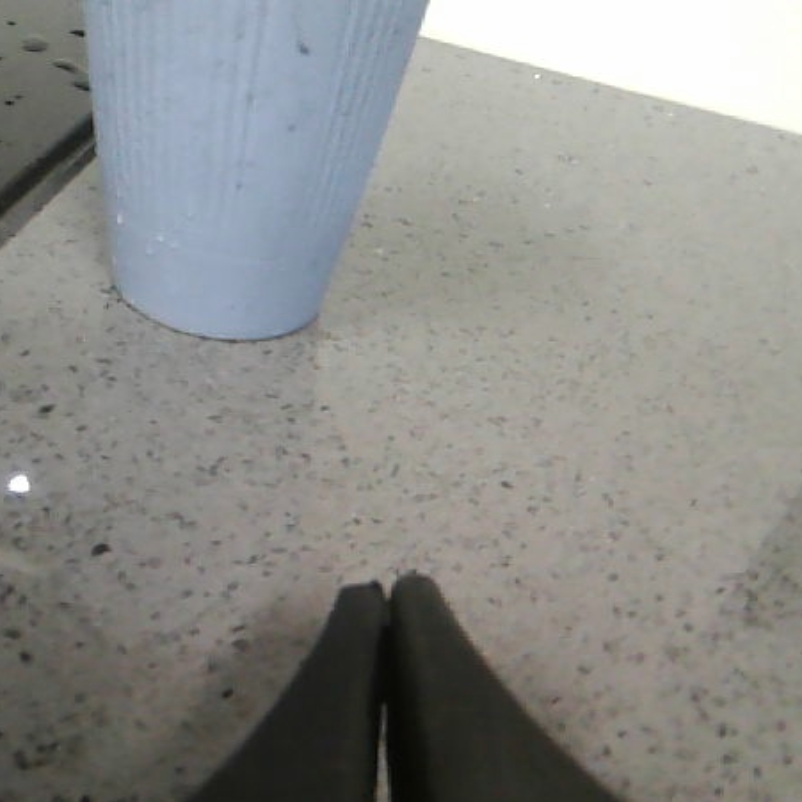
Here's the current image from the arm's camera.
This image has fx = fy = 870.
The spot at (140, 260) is 0.6 in above the counter.
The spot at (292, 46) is 2.9 in above the counter.
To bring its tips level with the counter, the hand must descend 1.2 in.
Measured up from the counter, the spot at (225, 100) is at 2.4 in.
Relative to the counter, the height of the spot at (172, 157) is 1.8 in.
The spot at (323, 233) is 1.2 in above the counter.
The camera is 4.8 in above the counter.
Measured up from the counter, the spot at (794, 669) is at 0.0 in.
